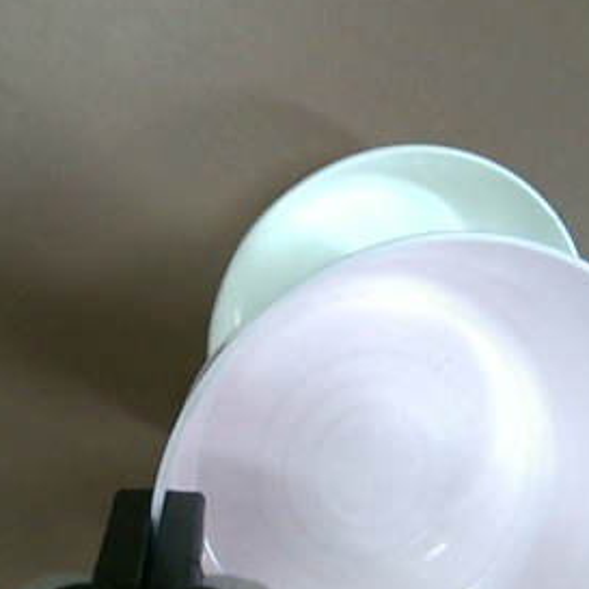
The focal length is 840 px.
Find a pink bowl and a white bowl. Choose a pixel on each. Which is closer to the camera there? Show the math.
Pink bowl: pixel (462, 477), depth ≈ 20.9 cm
White bowl: pixel (376, 206), depth ≈ 27.8 cm
Comparison: 20.9 < 27.8
Answer: pink bowl
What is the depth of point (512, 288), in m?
0.181
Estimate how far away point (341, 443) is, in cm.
20.8
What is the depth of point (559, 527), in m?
0.194
